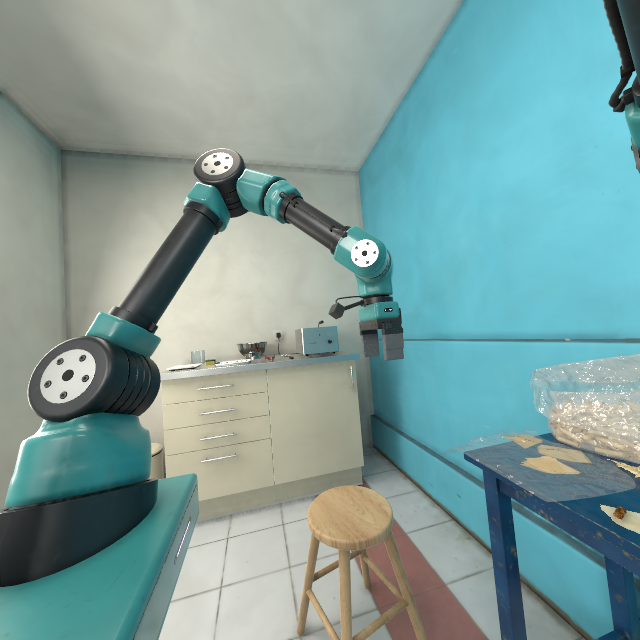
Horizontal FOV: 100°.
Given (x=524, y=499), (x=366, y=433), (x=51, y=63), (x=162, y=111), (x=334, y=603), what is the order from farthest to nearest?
(x=366, y=433), (x=162, y=111), (x=51, y=63), (x=334, y=603), (x=524, y=499)

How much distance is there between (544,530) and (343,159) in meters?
2.692

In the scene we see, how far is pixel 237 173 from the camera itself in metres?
0.552

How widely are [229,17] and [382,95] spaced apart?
98.0 cm

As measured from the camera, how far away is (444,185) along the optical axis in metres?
1.483

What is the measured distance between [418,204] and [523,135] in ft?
2.256

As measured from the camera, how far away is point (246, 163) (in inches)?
91.85

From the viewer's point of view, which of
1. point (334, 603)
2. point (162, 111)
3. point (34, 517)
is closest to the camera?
point (34, 517)

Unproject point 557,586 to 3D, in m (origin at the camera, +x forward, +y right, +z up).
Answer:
(0.942, 0.840, -0.942)

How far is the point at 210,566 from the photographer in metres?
1.270

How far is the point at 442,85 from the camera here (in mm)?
1448

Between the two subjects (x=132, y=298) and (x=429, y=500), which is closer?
(x=132, y=298)

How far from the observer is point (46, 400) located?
0.376 metres

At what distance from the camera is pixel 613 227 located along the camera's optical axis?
31.90 inches

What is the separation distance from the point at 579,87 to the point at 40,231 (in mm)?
2837

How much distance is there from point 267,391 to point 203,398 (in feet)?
1.235

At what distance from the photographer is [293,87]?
165.8 centimetres

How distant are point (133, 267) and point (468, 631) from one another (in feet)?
8.888

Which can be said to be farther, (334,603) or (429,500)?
(429,500)

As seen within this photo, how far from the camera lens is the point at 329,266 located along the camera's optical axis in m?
2.448

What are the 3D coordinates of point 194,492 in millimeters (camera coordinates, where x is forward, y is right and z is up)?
(457, -215, -296)

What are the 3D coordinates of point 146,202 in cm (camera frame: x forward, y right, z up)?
(212.1, -138.1, 93.5)

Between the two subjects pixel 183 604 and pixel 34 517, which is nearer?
pixel 34 517
